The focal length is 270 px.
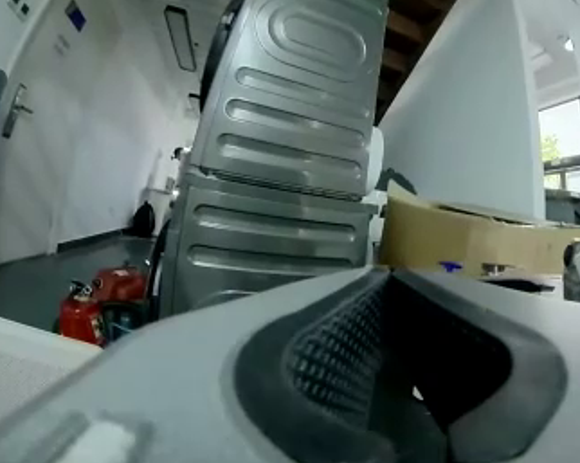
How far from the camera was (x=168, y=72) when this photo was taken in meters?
3.55

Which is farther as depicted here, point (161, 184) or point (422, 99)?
point (161, 184)

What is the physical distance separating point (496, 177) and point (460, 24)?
1.15m

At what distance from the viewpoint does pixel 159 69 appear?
324.2cm

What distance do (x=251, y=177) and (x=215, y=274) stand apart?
0.809ft

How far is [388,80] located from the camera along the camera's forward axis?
71.28 inches

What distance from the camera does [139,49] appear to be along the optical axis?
101.23 inches

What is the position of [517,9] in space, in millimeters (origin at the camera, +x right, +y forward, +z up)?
(1180, 770, 1147)

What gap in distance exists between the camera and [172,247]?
0.67 meters

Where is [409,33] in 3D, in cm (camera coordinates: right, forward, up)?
(74.8, 136.8, 132.0)

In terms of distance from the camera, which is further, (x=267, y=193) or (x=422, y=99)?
(x=422, y=99)

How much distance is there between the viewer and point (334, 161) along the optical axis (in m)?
0.72

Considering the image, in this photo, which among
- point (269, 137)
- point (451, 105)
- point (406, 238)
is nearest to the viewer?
point (269, 137)

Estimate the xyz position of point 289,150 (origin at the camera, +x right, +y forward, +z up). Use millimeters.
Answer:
(-8, 698, 206)

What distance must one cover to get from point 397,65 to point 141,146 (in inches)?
140.17

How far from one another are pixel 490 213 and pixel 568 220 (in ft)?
2.71

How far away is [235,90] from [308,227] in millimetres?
401

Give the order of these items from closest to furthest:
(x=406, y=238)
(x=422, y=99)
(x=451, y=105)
(x=406, y=238)
(x=451, y=105)
(x=422, y=99)

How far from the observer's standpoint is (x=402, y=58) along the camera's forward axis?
1.60 m

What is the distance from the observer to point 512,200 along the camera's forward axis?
37.92 inches

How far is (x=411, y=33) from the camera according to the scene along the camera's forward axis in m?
1.37

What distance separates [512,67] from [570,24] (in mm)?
1046
